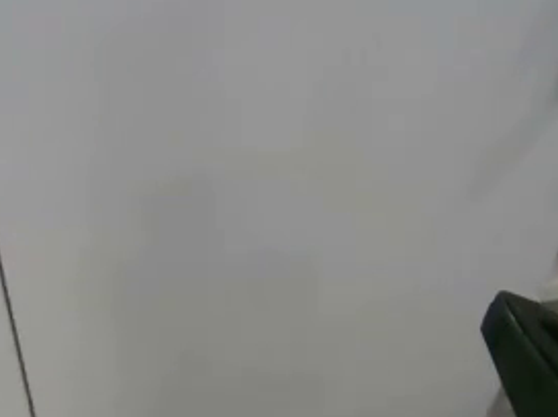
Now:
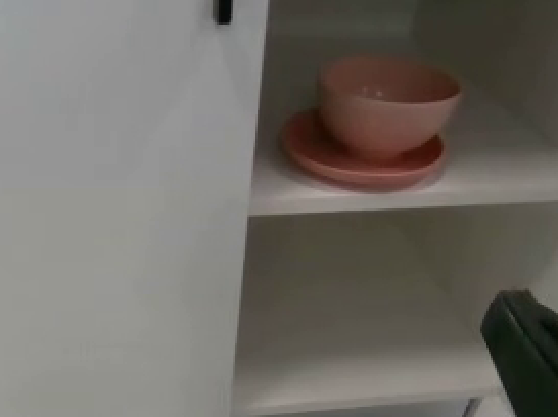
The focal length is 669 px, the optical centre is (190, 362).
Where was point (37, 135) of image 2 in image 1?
[328, 237]
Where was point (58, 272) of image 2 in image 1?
[308, 386]
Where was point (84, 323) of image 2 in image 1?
out of view
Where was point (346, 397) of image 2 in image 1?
out of view
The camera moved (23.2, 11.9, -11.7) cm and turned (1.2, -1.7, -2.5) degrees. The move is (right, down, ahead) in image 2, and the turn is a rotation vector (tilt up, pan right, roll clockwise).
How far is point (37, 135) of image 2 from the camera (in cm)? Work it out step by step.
In image 1: (328, 237)
Lens distortion: small
Corrected for the turn = (328, 237) rotated by (-1.2, 1.7, 2.5) degrees = (353, 257)
Parallax in x = 353 - 37 = 316 px
Pixels from centre = 353 - 190 = 163 px
Depth = (focal length × move right - pixels from centre × move ahead) / parallax = (669 × 23.2 - 163 × (-11.7)) / 316 = (15520.8 - (-1907.1)) / 316 = 17427.9 / 316 = 55.2 cm
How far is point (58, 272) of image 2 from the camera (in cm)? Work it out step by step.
In image 1: (308, 386)
Lens distortion: small
Corrected for the turn = (308, 386) rotated by (-1.2, 1.7, 2.5) degrees = (327, 406)
Parallax in x = 327 - 58 = 269 px
Pixels from centre = 327 - 190 = 137 px
Depth = (focal length × move right - pixels from centre × move ahead) / parallax = (669 × 23.2 - 137 × (-11.7)) / 269 = (15520.8 - (-1602.9)) / 269 = 17123.7 / 269 = 63.7 cm
